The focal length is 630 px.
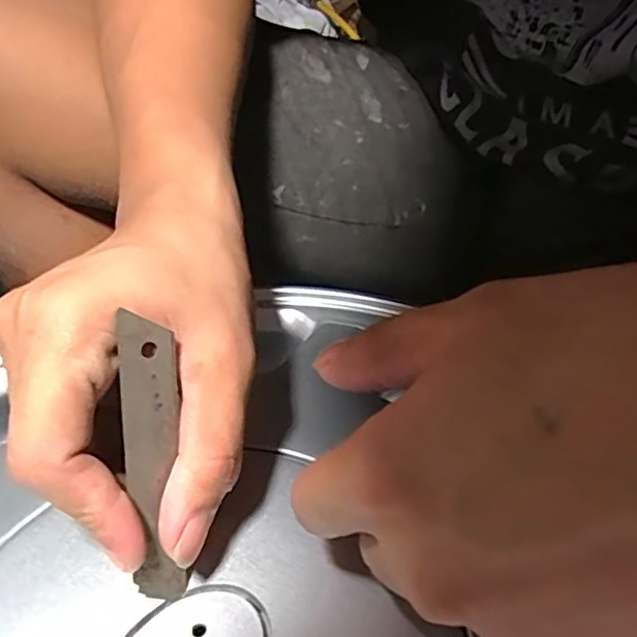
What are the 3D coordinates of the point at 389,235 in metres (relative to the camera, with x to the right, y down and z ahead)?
(0.052, -0.061, 0.456)

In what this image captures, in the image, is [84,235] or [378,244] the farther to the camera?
[378,244]

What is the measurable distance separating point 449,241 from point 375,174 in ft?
0.231

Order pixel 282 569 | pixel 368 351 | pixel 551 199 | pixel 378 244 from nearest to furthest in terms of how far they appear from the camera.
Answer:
pixel 368 351 < pixel 282 569 < pixel 551 199 < pixel 378 244

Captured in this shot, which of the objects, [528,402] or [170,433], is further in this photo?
[170,433]

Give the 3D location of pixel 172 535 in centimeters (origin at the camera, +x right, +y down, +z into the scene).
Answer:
(-4.5, 6.6, 19.1)

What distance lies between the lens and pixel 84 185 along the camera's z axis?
38.1cm

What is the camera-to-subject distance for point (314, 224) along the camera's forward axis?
42.8cm

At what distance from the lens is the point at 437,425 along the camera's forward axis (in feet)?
0.418

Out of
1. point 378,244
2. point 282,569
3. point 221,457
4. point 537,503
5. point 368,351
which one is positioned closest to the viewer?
point 537,503

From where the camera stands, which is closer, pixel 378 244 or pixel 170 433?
pixel 170 433

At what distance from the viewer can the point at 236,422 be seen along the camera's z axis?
20.3 cm

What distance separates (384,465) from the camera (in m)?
0.134

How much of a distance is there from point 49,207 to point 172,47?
0.158 meters

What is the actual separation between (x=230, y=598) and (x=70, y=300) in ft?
0.364

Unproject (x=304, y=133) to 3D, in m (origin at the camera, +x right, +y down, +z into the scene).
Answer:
(-0.009, -0.120, 0.407)

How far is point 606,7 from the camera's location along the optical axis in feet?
0.919

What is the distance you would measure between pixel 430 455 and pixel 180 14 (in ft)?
0.848

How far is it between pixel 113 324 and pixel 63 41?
23.7 centimetres

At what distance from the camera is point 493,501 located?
11.9 cm

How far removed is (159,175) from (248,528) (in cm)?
14.1

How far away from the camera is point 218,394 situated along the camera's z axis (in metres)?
0.202

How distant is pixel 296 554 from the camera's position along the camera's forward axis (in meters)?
0.222
